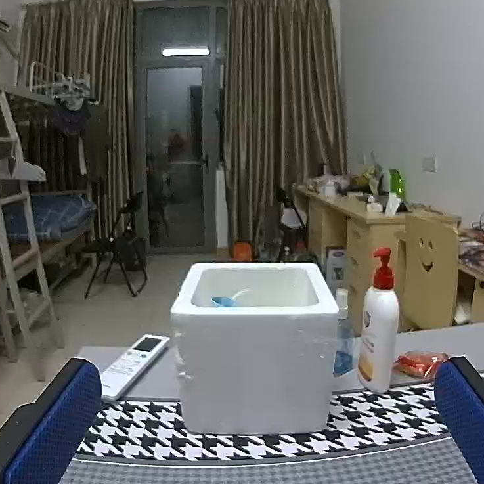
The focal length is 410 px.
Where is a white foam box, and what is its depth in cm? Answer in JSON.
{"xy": [254, 364], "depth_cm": 41.4}
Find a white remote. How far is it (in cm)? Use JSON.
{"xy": [123, 374], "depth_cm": 52.7}
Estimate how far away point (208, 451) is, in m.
0.407
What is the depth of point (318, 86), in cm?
385.2
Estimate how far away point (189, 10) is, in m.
3.677
